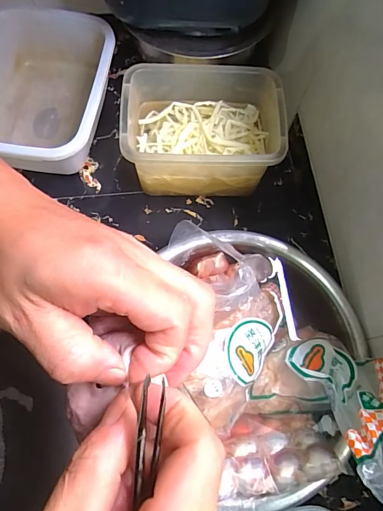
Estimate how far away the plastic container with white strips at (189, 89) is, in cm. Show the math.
Edge pixels: (118, 129), (288, 129)
True size ≈ 29.0 cm
Apparent size = 288 - 118 = 170 px
Focal length ≈ 370 px
Distance from the camera = focal length · true size / apparent size = 370 · 29.0 / 170 = 63.1 cm
